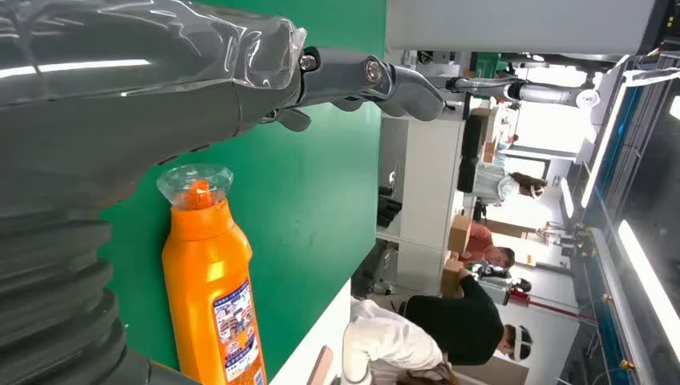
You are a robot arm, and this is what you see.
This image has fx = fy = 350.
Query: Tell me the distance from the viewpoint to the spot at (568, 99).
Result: around 1.49 m
